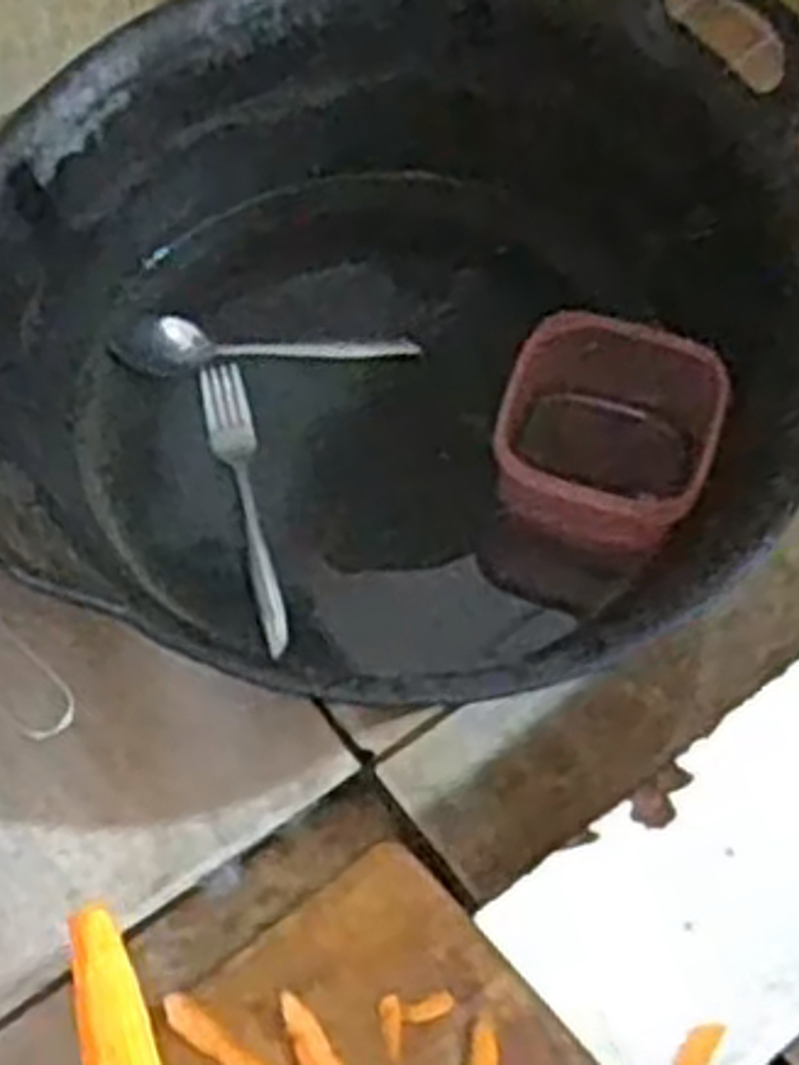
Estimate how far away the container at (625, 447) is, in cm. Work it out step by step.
Opposite edges: (646, 324), (574, 550)
Physical size across the view ≈ 11.7 cm
Size in pixels = sqrt((646 - 574)^2 + (550 - 324)^2) = 237 px
Focal length ≈ 1550 px
Distance = focal length * physical size / size in pixels = 1550 * 11.7 / 237 = 76.5 cm
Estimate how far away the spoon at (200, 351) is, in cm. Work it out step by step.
Opposite edges: (109, 347), (421, 347)
Physical size across the view ≈ 17.3 cm
Size in pixels = 421 - 109 = 312 px
Distance = focal length * physical size / size in pixels = 1550 * 17.3 / 312 = 85.9 cm
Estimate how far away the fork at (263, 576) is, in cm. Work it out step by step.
Opposite edges: (217, 363), (276, 659)
Physical size across the view ≈ 15.9 cm
Size in pixels = sqrt((276 - 217)^2 + (659 - 363)^2) = 302 px
Distance = focal length * physical size / size in pixels = 1550 * 15.9 / 302 = 81.6 cm
